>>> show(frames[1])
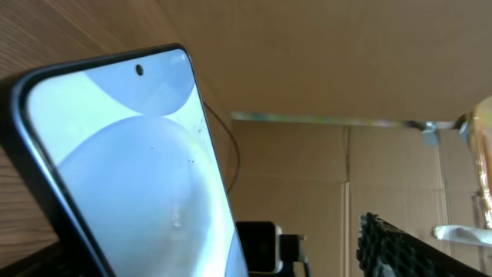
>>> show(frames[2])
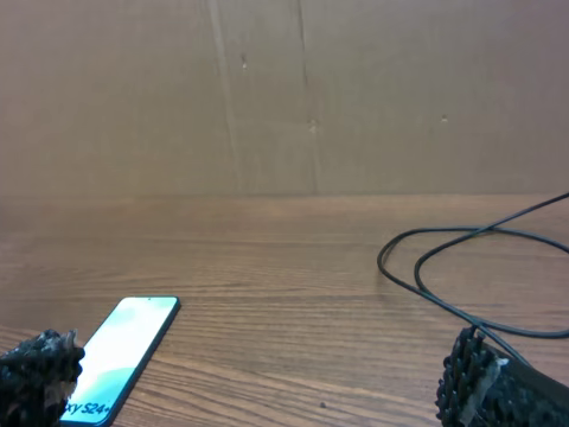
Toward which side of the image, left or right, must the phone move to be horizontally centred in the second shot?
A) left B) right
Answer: B
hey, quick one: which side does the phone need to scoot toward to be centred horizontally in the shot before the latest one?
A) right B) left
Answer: A
